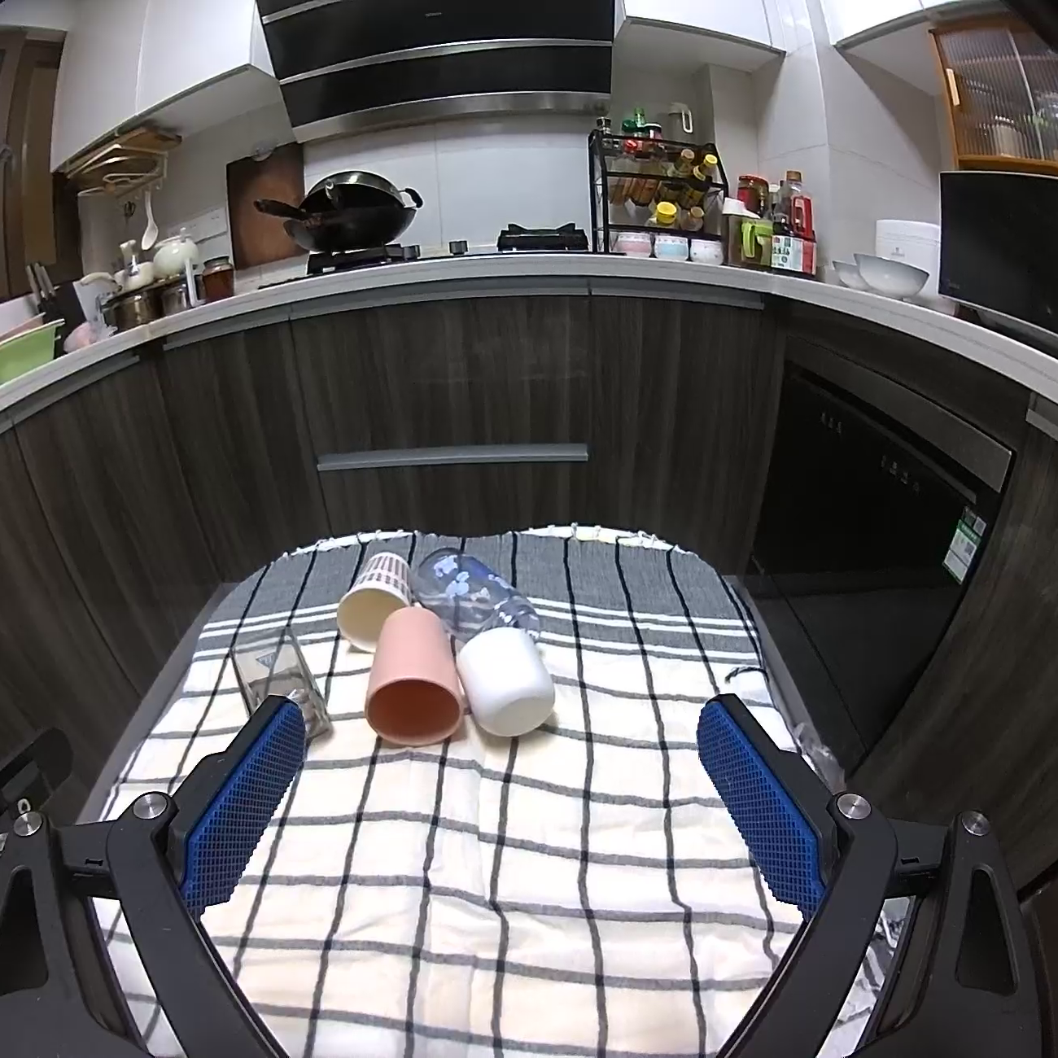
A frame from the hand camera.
Let me know the depth of the plaid cloth. (in inches) Answer: 10.6
How wide is the pink cup, for grasping purposes? (in inches) Answer: 2.6
Tell me the distance from the viewpoint to the spice rack at (613, 167). (in inches) Answer: 38.0
Estimate the distance from the camera to the pink cup. (in inches) Answer: 15.2
